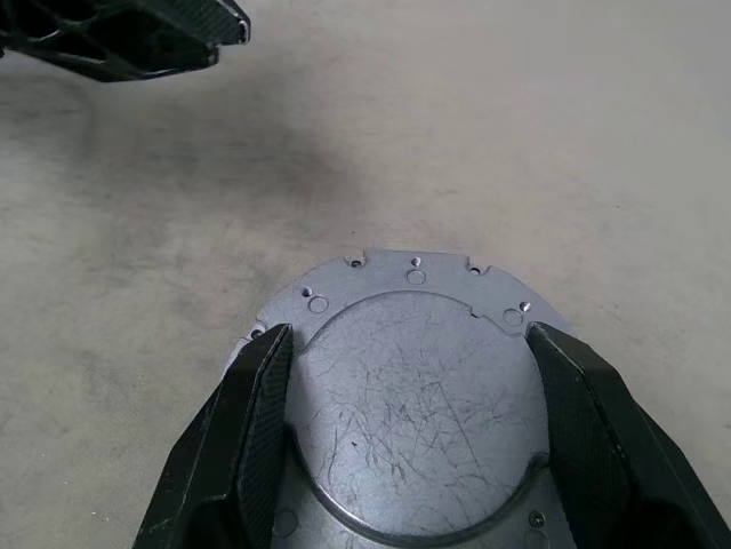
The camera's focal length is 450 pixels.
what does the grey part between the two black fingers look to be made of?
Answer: metal
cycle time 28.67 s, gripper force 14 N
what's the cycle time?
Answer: 28.67 s
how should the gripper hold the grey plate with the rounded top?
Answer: by its opposite side edges
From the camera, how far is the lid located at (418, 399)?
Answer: 9.2 cm
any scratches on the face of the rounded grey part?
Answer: Yes, its face is covered in fine scratches.
